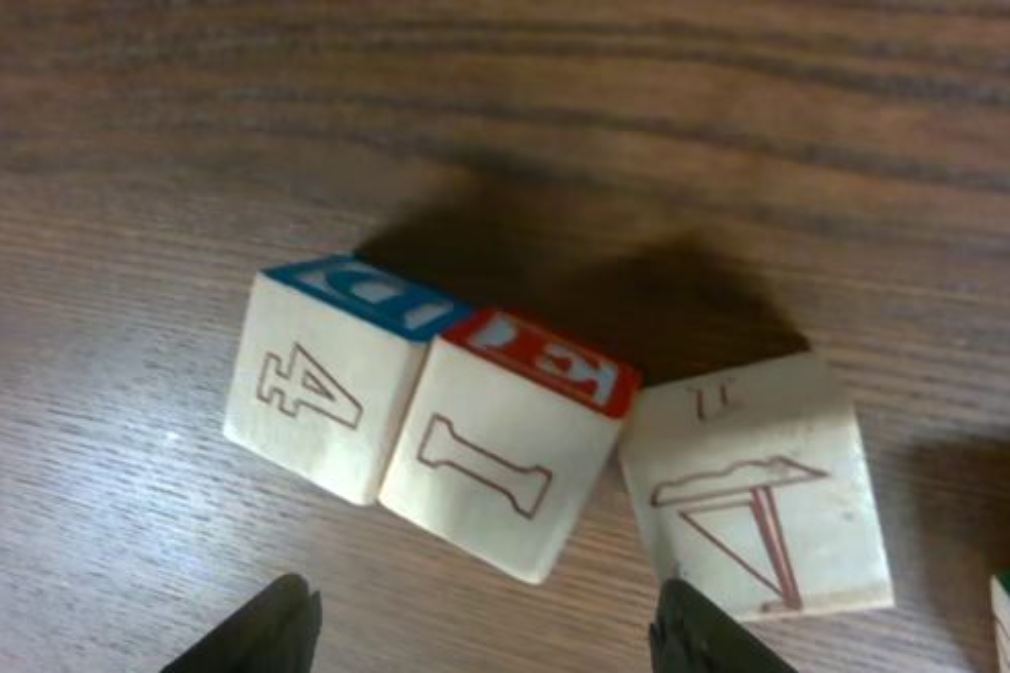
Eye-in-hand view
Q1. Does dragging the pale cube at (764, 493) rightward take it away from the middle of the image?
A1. Yes.

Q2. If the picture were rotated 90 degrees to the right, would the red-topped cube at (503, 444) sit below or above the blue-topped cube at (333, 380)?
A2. Below.

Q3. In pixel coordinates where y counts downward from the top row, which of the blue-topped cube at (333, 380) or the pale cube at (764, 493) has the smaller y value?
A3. The blue-topped cube.

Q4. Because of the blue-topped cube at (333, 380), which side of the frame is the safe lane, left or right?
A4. Right.

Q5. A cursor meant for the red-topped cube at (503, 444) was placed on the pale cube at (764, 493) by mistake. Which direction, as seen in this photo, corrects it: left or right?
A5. Left.

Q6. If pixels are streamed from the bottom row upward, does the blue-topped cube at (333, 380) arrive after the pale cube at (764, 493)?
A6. Yes.

